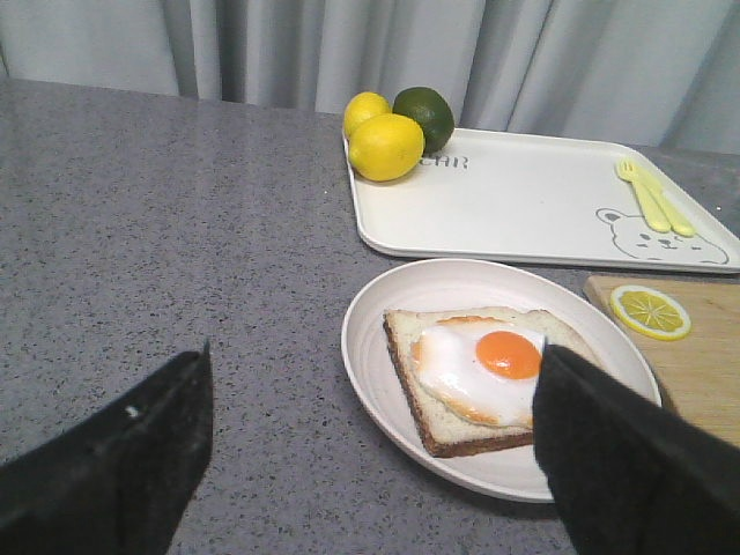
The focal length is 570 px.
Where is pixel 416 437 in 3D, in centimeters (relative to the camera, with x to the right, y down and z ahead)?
(2.6, 10.5, 32.2)

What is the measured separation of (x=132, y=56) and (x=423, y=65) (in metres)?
0.34

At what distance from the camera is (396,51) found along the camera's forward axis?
0.71 metres

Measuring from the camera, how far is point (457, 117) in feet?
2.42

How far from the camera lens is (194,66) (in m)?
0.69

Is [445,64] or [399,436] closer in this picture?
[399,436]

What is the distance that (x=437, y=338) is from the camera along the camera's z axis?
0.36m

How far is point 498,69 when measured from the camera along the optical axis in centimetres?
71.0

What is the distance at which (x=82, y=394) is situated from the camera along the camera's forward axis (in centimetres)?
32.0

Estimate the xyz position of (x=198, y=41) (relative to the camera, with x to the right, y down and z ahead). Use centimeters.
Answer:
(-20.0, -24.4, 66.0)

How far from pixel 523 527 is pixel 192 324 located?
0.23m

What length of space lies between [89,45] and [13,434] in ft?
1.64

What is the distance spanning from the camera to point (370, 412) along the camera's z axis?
12.04 inches

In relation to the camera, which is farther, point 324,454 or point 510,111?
point 510,111

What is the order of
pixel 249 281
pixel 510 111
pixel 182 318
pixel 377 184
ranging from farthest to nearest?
pixel 510 111 > pixel 377 184 > pixel 249 281 > pixel 182 318

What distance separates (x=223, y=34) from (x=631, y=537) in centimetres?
69.8

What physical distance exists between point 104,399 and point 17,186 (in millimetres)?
257

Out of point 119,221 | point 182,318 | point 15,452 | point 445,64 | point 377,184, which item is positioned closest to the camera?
point 15,452

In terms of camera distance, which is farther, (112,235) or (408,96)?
(408,96)

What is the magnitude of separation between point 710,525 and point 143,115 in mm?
656

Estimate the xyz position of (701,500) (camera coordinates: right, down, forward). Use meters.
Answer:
(0.039, 0.029, 0.067)

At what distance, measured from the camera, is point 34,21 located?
62.8 centimetres

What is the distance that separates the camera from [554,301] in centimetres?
42.0
